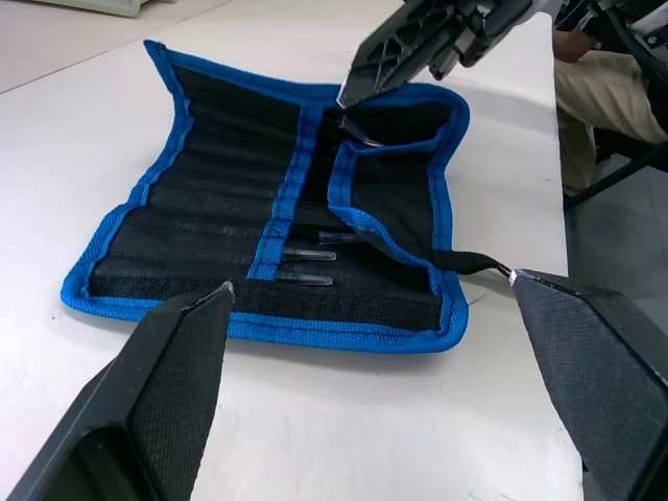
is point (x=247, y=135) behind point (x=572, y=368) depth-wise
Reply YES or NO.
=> YES
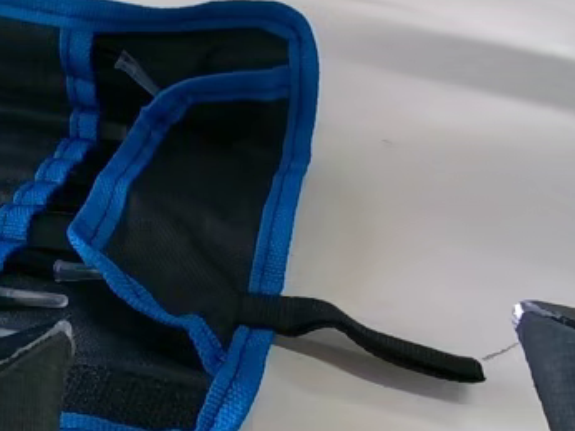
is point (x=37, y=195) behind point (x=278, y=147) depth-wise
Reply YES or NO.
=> NO
